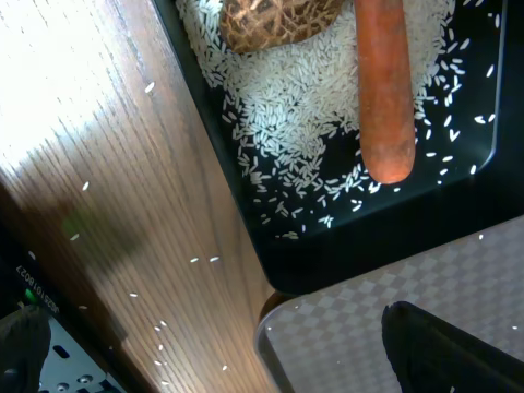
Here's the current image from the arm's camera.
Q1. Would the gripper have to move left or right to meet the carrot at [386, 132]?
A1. right

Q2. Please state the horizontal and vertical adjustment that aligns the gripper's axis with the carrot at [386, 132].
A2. 0.092 m right and 0.020 m up

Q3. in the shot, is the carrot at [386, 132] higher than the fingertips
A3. yes

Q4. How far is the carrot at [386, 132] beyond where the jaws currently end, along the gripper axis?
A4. 0.115 m

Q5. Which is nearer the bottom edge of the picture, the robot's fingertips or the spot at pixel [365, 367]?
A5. the spot at pixel [365, 367]

